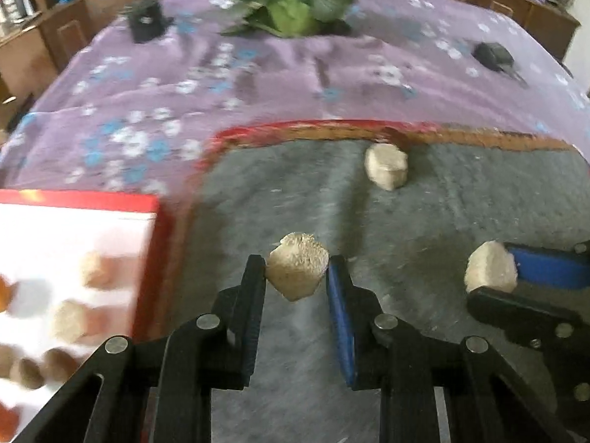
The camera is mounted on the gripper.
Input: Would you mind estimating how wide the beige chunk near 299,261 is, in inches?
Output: It measures about 1.0 in.
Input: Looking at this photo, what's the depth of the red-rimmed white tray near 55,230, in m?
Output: About 0.187 m from the camera.
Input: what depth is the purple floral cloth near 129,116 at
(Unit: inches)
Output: The camera is 10.6 in from the purple floral cloth near 129,116.
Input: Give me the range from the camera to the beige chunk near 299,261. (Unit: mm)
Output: Estimated at 115 mm.
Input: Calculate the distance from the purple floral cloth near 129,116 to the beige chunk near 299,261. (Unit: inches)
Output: roughly 9.9 in
